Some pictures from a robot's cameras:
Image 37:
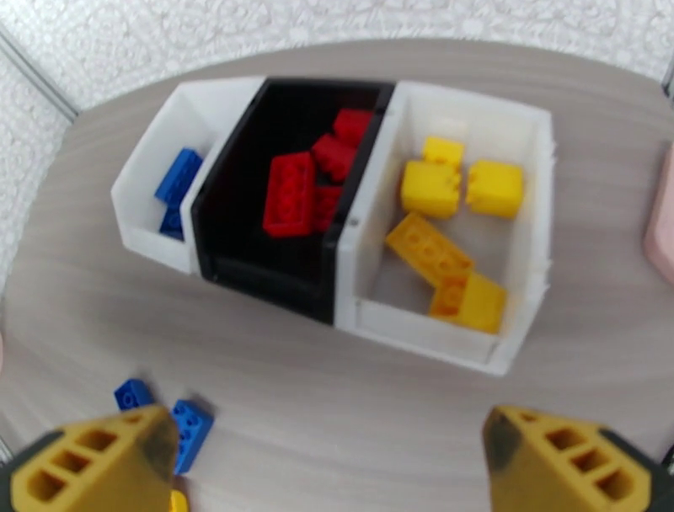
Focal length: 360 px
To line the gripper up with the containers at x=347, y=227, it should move 0.6 centimeters right and 0.7 centimeters up.
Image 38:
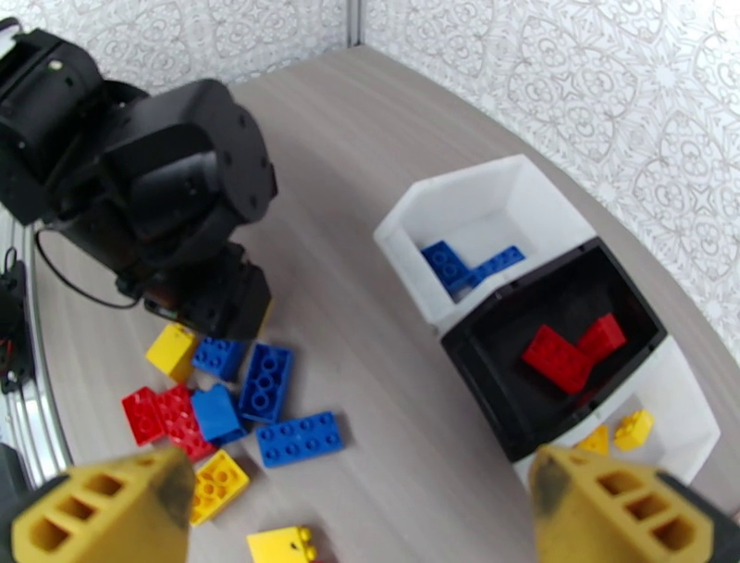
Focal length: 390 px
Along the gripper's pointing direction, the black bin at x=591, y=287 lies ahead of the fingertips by 24.0 centimeters.
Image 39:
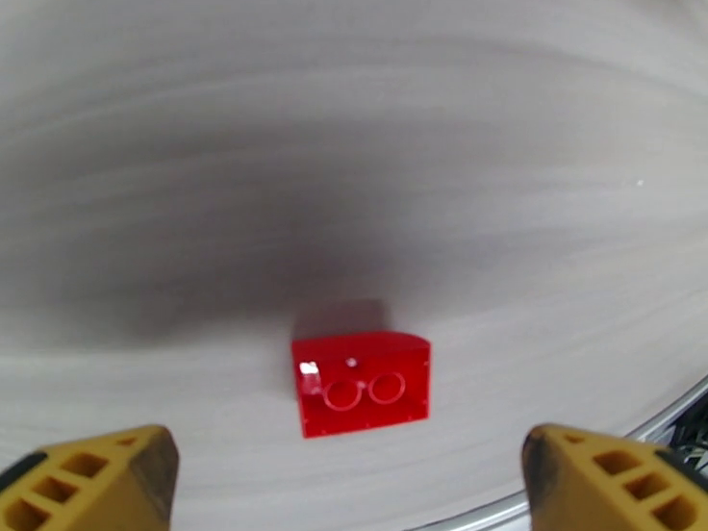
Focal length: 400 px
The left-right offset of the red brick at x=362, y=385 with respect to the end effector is 0.5 centimeters right.
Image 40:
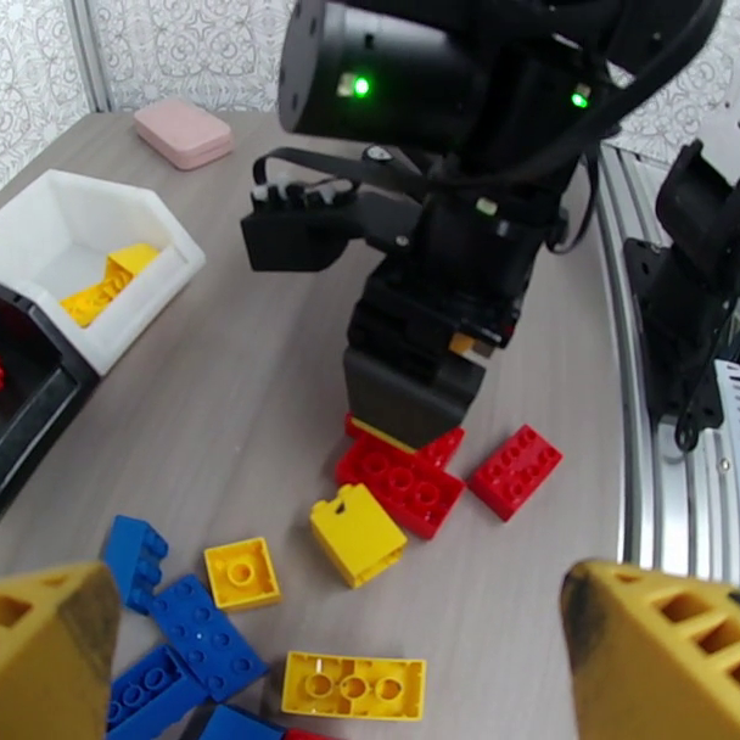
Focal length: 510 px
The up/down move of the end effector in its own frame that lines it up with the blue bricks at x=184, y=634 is 13.4 centimeters down.
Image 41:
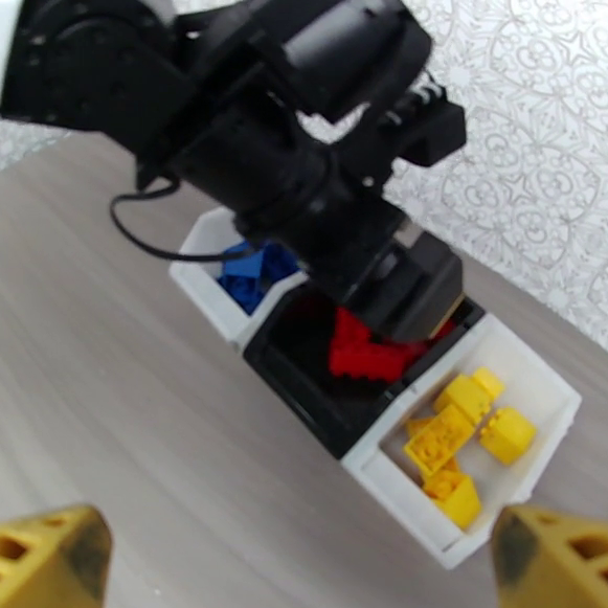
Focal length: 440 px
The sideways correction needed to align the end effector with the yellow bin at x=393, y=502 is 6.2 centimeters right.
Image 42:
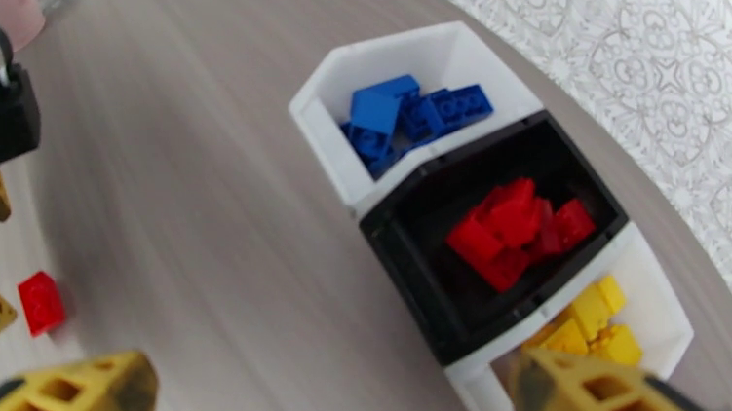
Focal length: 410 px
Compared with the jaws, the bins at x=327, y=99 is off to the left.
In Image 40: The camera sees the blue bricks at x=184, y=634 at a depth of 21.0 centimeters.
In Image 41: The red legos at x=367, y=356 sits 28.6 centimeters from the gripper's fingertips.
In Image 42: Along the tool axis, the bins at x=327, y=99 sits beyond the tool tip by 28.3 centimeters.
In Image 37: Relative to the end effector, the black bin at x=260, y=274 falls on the left.
